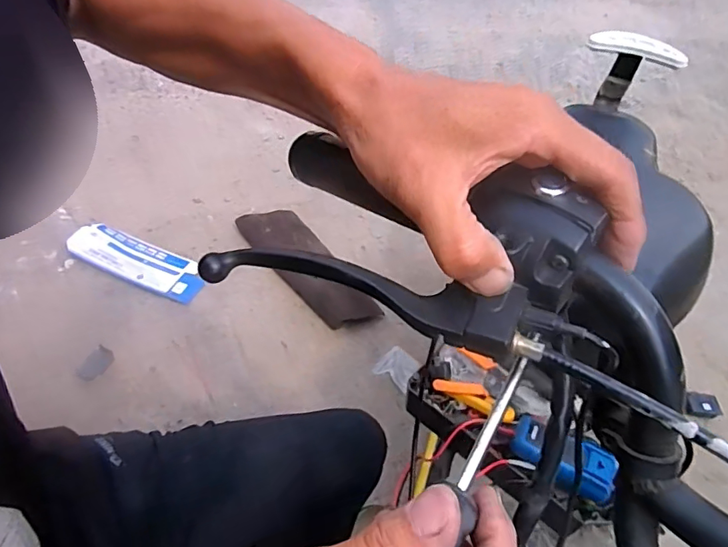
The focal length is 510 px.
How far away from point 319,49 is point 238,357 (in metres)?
1.157

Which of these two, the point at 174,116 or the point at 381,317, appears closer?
the point at 381,317

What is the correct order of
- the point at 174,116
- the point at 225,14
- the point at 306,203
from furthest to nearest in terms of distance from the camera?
the point at 174,116 → the point at 306,203 → the point at 225,14

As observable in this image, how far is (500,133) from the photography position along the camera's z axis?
0.722 feet

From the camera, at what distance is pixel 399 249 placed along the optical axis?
5.219 ft

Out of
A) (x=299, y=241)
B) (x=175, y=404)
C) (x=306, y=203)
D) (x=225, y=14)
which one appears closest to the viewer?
(x=225, y=14)

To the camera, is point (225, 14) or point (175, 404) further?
point (175, 404)

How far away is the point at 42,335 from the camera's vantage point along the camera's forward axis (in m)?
1.246

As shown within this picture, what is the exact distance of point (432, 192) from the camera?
214 millimetres

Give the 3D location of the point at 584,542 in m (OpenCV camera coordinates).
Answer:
(0.326, 0.398, 0.748)

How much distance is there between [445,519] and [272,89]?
0.768 feet

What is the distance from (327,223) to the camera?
1.666 m

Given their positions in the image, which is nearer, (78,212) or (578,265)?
(578,265)

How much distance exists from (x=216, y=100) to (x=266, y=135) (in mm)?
287

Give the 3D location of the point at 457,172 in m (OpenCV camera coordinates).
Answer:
(0.040, -0.043, 0.217)

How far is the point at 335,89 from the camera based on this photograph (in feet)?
0.793

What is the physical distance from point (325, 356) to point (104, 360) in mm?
539

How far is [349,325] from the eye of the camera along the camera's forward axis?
1405mm

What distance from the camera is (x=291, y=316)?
4.606 ft

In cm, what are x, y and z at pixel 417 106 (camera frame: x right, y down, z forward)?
(2.4, -7.4, 22.3)

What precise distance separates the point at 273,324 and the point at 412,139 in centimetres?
121.1

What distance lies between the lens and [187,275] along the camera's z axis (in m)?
1.433

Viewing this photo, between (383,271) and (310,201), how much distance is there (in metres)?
0.353
